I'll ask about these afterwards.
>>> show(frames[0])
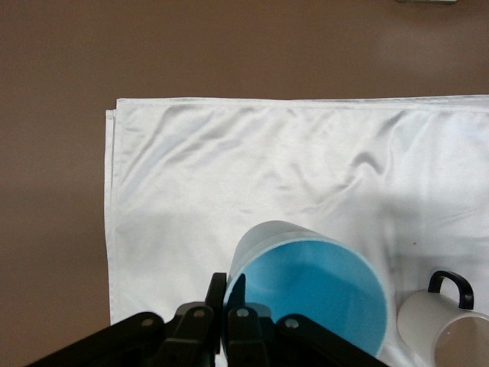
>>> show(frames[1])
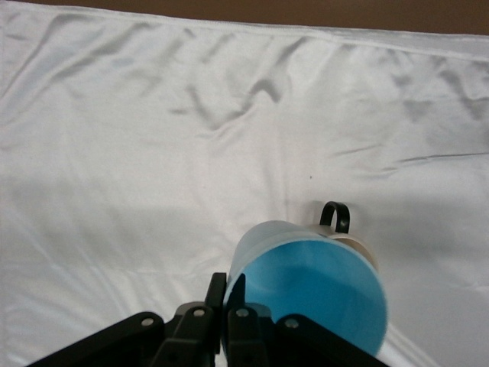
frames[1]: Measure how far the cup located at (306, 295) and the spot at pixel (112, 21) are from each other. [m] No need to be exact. 0.40 meters
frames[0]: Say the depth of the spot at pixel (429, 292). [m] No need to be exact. 0.41 meters
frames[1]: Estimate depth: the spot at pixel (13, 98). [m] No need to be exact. 0.38 meters
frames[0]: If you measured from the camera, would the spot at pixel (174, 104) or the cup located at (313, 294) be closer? the cup located at (313, 294)
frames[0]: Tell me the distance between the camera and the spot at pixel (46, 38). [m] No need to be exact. 0.41 meters
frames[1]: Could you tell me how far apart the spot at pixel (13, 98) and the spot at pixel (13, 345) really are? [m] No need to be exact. 0.33 meters
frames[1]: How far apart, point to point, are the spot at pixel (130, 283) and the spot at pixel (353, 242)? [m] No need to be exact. 0.30 meters
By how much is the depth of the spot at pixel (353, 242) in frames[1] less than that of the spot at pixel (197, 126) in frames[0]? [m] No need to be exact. 0.06 meters
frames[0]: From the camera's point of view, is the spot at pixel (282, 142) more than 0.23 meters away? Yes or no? yes
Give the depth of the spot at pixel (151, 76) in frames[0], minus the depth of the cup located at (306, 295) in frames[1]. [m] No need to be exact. 0.22 meters
